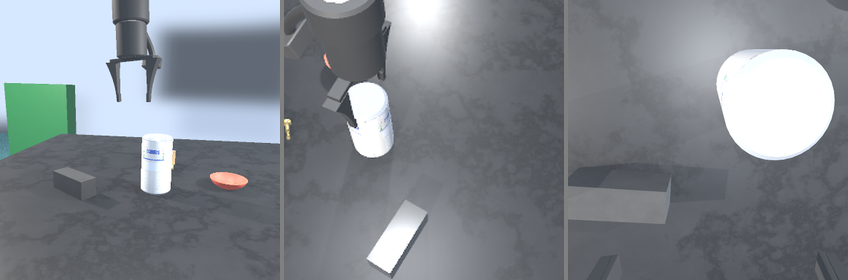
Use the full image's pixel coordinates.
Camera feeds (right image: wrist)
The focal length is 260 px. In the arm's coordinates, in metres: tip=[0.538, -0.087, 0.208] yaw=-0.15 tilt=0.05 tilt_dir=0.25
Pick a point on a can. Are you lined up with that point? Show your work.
Can: pixel (775, 101)
Spot straight below the gripper: (710, 119)
Offset right in the picture ≈ 0.035 m
Offset up in the picture ≈ 0.042 m
Picture right, in the arm's axes = (cos(yaw), sin(yaw)) = (cos(-0.15), sin(-0.15)) = (0.989, -0.149)
Picture up, in the arm's axes = (-sin(yaw), cos(yaw)) = (0.149, 0.989)
Move = offset right · picture right + offset up · picture up = 0.035 · (0.989, -0.149) + 0.042 · (0.149, 0.989) = (0.041, 0.036) m
Target = tip + move = (0.538, -0.087) + (0.041, 0.036) = (0.579, -0.051) m
Distance to move = √(0.041² + 0.036²) = 0.055 m
Lined up (within 0.02 m)? 0.055 ≥ 0.02, so no
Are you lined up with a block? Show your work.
Block: pixel (616, 196)
Spot straight below the gripper: (710, 119)
Offset right in the picture ≈ -0.094 m
Offset up in the picture ≈ -0.066 m
Picture right, in the arm's axes = (cos(yaw), sin(yaw)) = (cos(-0.15), sin(-0.15)) = (0.989, -0.149)
Picture up, in the arm's axes = (-sin(yaw), cos(yaw)) = (0.149, 0.989)
Move = offset right · picture right + offset up · picture up = -0.094 · (0.989, -0.149) + (-0.066) · (0.149, 0.989) = (-0.103, -0.051) m
Target = tip + move = (0.538, -0.087) + (-0.103, -0.051) = (0.435, -0.138) m
Distance to move = √((-0.103)² + (-0.051)²) = 0.115 m
Lined up (within 0.02 m)? 0.115 ≥ 0.02, so no
